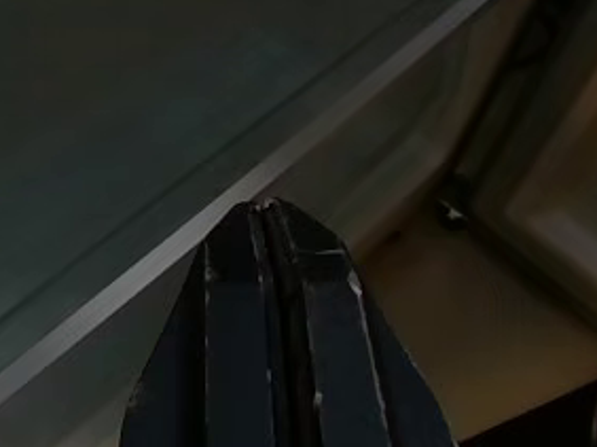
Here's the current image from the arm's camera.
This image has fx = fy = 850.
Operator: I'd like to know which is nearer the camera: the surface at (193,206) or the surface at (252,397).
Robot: the surface at (252,397)
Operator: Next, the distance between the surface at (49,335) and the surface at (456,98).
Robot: 40.2 centimetres
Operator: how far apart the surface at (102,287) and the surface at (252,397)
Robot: 33.3 centimetres
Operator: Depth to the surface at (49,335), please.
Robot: 37.5 centimetres
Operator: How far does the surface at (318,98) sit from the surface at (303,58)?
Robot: 3.9 centimetres
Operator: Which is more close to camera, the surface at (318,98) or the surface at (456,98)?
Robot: the surface at (318,98)
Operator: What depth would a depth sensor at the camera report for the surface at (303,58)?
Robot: 50.8 centimetres
